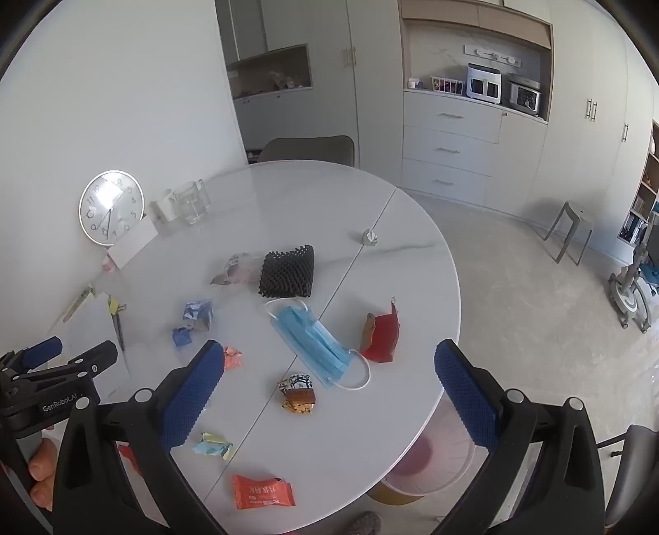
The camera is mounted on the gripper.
The point at x=181, y=92 appears at a camera distance of 27.7 inches.
The point at x=236, y=124 is at a depth of 41.2 inches.
Of the point at x=485, y=357 and the point at x=369, y=55, the lower depth value goes to the point at x=485, y=357.
The 3D distance between the point at x=485, y=357 and the point at x=181, y=92 comes to 72.4 inches.
